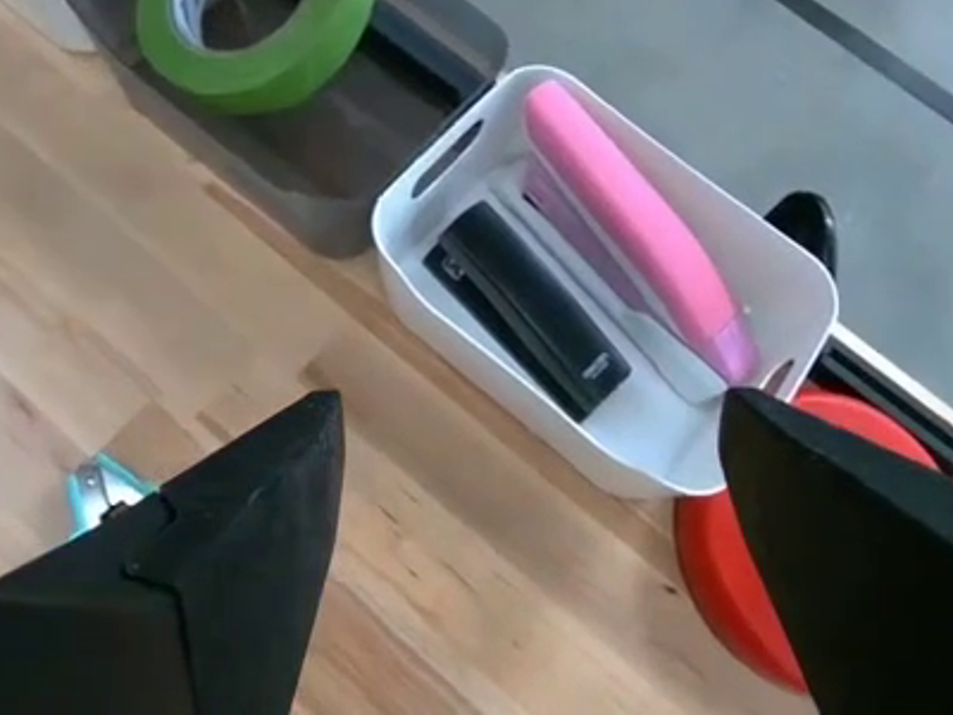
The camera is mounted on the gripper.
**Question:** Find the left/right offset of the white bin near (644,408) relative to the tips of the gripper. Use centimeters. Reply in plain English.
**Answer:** Lining my fingers up with the white bin near (644,408) takes a sideways move of 8.0 centimeters right.

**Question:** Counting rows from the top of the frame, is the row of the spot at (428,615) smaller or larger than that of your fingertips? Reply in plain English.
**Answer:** The row number is larger for the spot at (428,615).

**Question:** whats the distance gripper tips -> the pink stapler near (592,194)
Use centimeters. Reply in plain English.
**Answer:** From the fingertips, the distance to the pink stapler near (592,194) comes to 27.5 centimeters.

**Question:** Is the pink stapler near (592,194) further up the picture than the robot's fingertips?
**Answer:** Yes.

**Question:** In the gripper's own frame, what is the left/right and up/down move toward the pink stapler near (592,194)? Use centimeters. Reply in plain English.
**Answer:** The in-plane displacement from the gripper axis to the pink stapler near (592,194) amounts to 4.7 centimeters right and 3.3 centimeters down.

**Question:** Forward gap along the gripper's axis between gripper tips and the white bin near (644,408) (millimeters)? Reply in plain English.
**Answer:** Along the tool axis, the white bin near (644,408) sits beyond the tool tip by 260 millimeters.

